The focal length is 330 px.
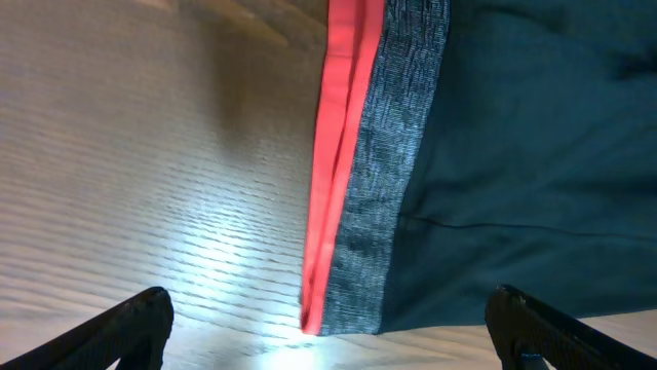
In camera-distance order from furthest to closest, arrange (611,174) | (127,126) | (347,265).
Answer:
(611,174), (347,265), (127,126)

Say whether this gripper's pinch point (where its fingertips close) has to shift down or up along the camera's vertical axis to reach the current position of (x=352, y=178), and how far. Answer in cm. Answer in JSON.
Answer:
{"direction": "up", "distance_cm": 3.8}

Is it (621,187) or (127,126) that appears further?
(621,187)

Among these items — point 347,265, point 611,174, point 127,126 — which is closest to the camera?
point 127,126

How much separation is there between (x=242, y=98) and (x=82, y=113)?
84 millimetres

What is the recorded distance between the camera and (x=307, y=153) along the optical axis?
20.0 cm

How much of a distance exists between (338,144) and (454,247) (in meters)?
0.109

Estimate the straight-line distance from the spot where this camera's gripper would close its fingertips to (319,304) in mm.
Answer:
131

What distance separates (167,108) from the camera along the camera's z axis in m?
0.182

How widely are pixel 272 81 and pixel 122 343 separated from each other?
0.149 m

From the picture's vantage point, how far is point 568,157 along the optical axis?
23.1 cm

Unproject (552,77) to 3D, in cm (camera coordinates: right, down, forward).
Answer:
(14.5, -7.1, 21.7)

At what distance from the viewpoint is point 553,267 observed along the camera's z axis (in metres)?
0.250

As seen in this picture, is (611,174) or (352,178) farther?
(611,174)

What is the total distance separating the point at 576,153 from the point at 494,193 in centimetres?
6.7

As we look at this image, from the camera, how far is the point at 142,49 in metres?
0.174

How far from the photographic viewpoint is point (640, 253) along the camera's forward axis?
0.260 metres

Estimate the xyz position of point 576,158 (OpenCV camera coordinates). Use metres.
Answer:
(0.172, -0.019, 0.233)

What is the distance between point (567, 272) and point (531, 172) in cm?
9.0

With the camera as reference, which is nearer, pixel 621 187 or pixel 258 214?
pixel 258 214

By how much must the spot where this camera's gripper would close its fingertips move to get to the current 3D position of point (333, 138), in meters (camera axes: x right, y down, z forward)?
(0.002, -0.062, 0.104)

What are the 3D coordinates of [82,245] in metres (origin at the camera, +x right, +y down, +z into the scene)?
(-0.142, 0.034, 0.189)

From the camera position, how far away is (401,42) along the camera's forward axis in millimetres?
195

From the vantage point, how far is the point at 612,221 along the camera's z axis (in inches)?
9.80

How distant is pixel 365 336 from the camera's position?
234 millimetres

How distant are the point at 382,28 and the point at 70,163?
0.619 feet

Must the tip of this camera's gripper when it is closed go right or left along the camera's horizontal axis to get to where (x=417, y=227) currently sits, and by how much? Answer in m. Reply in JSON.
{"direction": "right", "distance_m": 0.058}
